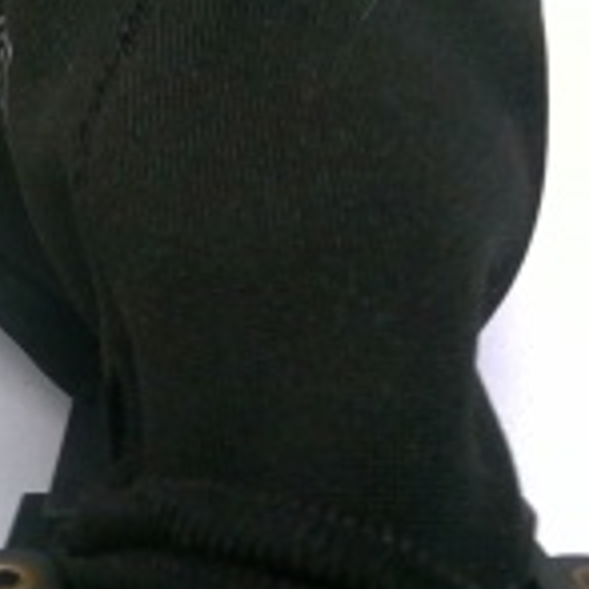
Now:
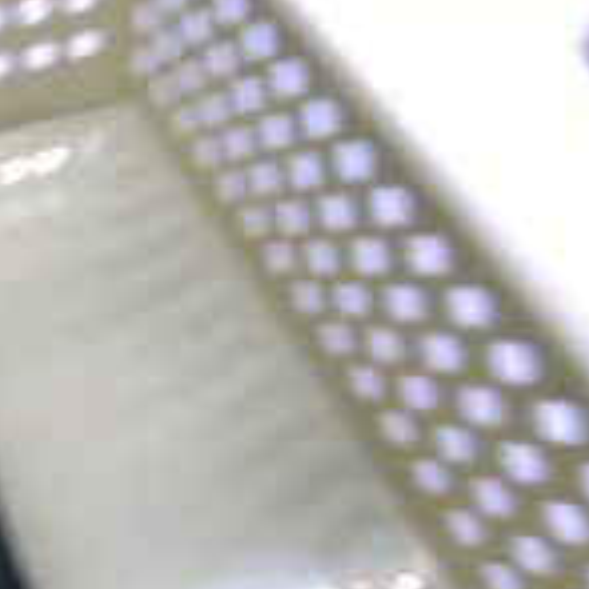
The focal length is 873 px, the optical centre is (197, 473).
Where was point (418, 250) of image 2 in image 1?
out of view
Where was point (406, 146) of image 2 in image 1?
out of view
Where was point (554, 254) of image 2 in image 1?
out of view
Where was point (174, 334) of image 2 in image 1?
out of view
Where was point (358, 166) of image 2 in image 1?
out of view
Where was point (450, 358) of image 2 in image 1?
out of view
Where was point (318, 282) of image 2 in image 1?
out of view
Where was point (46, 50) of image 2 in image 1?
out of view
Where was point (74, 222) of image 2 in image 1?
out of view
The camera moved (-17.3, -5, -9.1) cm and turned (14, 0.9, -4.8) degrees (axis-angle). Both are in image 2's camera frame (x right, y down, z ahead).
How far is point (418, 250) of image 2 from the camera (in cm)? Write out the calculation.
Match in image 1: out of view, so can't triangulate
Depth ≈ 18.7 cm
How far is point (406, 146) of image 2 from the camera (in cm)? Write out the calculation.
Match in image 1: out of view, so can't triangulate
Depth ≈ 18.2 cm
